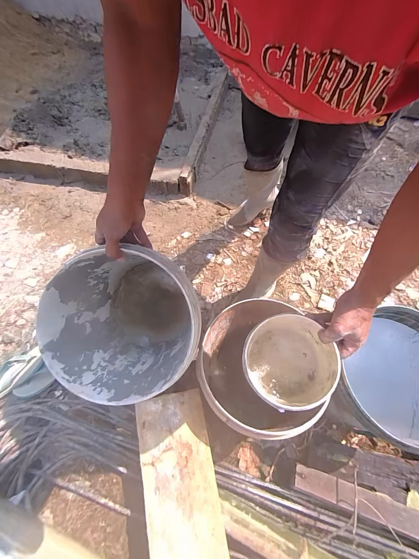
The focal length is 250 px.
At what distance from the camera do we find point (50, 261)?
1.185 metres

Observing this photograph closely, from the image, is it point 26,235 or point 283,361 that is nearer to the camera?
point 283,361

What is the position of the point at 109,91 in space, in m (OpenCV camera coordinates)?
(-0.147, -0.276, 0.364)

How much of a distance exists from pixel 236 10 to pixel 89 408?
3.113 ft

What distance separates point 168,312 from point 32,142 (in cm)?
145.5

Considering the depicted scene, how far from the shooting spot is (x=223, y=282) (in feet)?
3.629

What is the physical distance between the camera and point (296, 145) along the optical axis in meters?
0.572

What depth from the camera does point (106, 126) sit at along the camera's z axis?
171.5 centimetres

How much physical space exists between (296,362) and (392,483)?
1.532 ft

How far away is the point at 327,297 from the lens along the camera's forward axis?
3.456 feet

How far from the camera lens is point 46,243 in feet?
4.059

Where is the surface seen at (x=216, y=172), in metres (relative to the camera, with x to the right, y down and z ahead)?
(0.043, -0.667, 1.542)

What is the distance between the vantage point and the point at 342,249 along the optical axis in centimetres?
117.8

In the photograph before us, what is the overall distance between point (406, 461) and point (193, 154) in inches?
59.41

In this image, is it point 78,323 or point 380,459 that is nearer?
point 78,323

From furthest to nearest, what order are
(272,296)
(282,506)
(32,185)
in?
(32,185), (272,296), (282,506)

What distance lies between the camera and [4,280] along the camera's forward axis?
112.2 cm

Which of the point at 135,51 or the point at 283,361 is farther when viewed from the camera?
the point at 283,361

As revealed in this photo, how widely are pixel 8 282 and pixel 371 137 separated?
4.587 feet

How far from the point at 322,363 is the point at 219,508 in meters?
0.406

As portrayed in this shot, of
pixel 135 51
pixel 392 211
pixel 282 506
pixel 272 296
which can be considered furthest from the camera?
pixel 272 296

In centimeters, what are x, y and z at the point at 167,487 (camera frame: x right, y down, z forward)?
(-9.6, 48.3, 57.5)

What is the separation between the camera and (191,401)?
0.649 m
